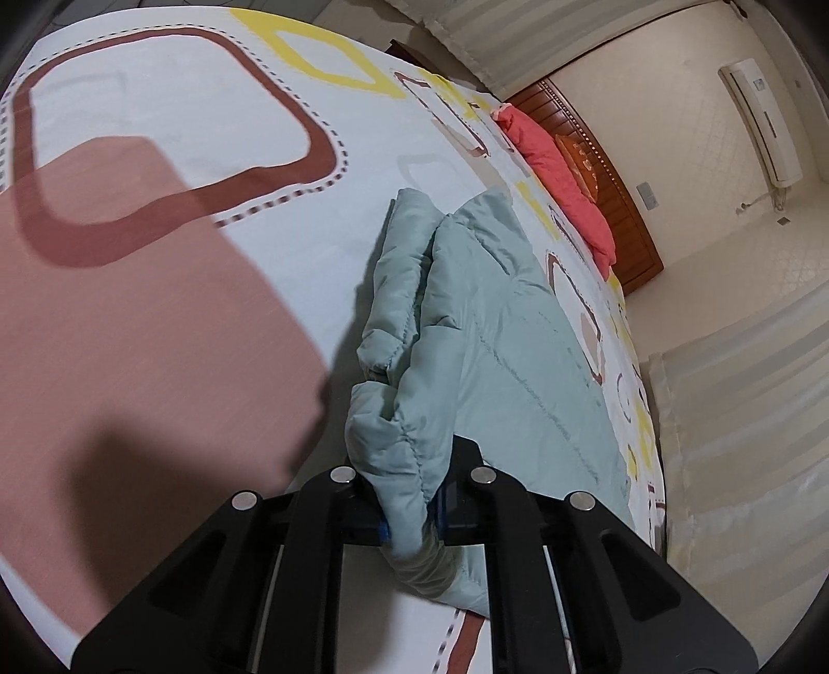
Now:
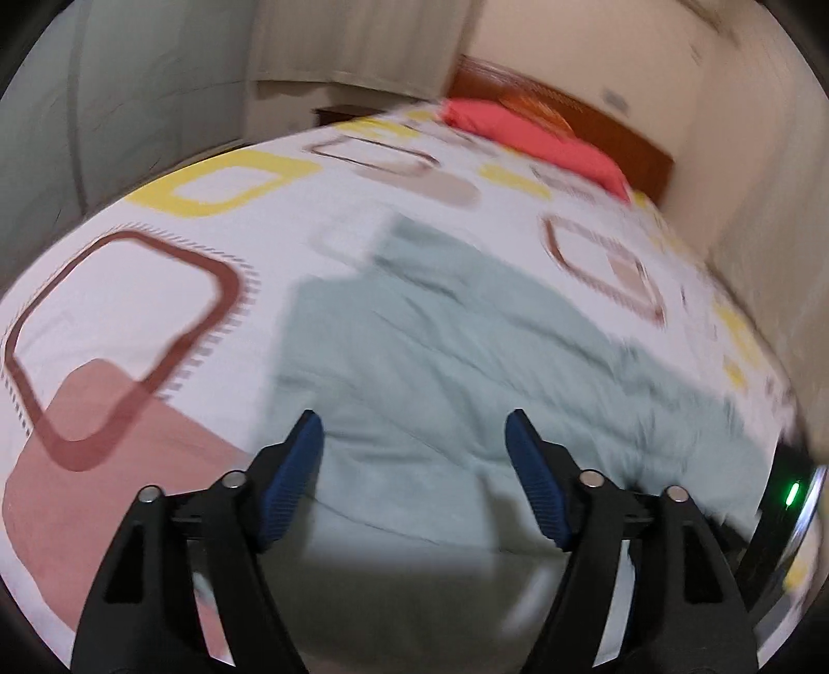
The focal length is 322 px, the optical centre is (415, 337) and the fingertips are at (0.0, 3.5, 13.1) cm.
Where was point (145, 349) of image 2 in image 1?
[211, 160]
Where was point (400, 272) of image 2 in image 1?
[474, 230]
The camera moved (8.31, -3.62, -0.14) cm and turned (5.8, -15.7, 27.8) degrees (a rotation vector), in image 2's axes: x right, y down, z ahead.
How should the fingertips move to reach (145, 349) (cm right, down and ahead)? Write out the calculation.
Match in image 1: (211, 160)
Lens distortion: too large to triangulate
Estimated depth ≈ 15.7 cm
Right of the camera ≈ -18.0 cm
Down from the camera ≈ 0.8 cm
Offset = (right, down, depth) − fingertips = (-18.0, 0.8, 15.7) − (0.0, 3.5, 13.1) = (-18.0, -2.7, 2.6) cm
Between the fingers? no
